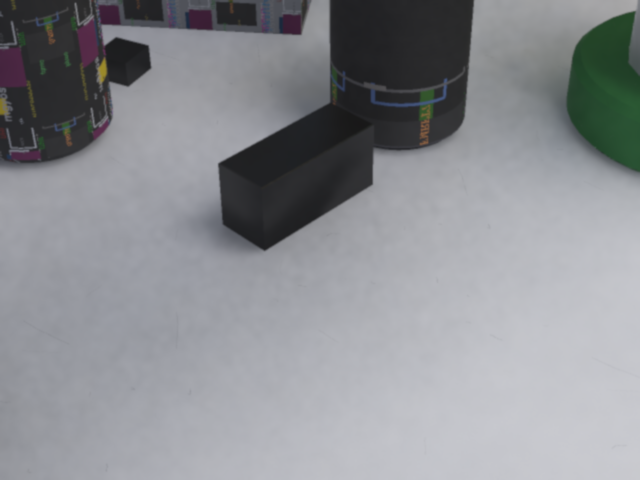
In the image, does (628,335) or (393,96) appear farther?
(393,96)

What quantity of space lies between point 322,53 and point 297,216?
0.576 ft

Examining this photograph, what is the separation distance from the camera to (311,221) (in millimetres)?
562

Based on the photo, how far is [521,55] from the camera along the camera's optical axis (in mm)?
692

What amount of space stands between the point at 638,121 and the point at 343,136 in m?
0.15

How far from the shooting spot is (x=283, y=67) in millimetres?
683

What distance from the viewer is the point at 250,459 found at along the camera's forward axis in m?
0.45

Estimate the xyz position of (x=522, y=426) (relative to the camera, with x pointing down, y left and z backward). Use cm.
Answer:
(7.4, -8.0, -45.8)

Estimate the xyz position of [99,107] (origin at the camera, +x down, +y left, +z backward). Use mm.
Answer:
(-70, 116, -608)

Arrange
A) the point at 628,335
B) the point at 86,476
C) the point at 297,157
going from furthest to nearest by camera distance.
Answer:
the point at 297,157 → the point at 628,335 → the point at 86,476

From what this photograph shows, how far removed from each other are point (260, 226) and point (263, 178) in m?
0.02

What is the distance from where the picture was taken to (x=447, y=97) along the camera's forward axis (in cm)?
59.8

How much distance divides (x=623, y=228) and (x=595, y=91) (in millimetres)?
80

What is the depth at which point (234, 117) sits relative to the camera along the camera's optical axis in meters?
0.64

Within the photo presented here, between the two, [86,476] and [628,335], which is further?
[628,335]

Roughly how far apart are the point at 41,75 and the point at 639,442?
1.082 feet

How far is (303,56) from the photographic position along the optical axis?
2.273ft

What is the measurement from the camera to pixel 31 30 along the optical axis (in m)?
0.56

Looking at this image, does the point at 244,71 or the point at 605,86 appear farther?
the point at 244,71

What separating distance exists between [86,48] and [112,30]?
143 millimetres

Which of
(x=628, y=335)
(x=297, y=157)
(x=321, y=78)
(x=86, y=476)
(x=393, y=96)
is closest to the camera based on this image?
(x=86, y=476)

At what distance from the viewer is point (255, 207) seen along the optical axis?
1.752 feet

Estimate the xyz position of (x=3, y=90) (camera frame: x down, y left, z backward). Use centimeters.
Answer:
(-7.4, 15.7, -57.2)
